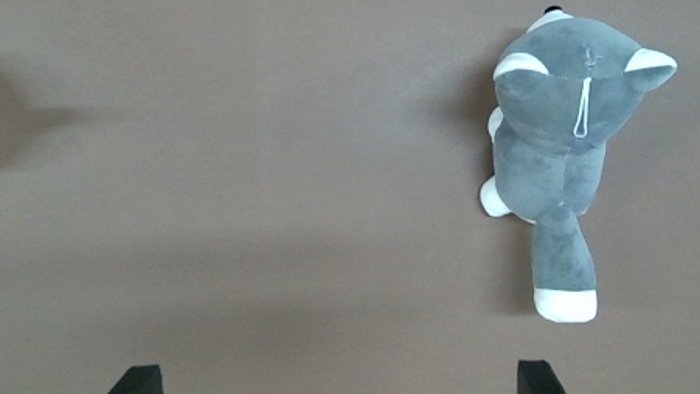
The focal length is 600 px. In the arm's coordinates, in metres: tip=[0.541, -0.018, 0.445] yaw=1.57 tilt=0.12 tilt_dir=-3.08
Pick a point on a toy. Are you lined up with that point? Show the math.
Toy: at (571, 78)
Going straight down, the gripper lands at: (370, 215)
Offset right in the image ≈ 0.159 m
Offset up in the image ≈ 0.119 m
Image right, in the arm's axes = (cos(yaw), sin(yaw)) = (cos(1.57), sin(1.57)) = (0.001, 1.000)
Image up, in the arm's axes = (-sin(yaw), cos(yaw)) = (-1.000, 0.001)
Move = offset right * image right + offset up * image up = 0.159 * (0.001, 1.000) + 0.119 * (-1.000, 0.001) = (-0.119, 0.159) m
Target = tip + move = (0.541, -0.018) + (-0.119, 0.159) = (0.422, 0.141) m
Distance to move = sqrt((-0.119)^2 + 0.159^2) = 0.199 m
Lined up (within 0.02 m)? 0.199 >= 0.02, so no
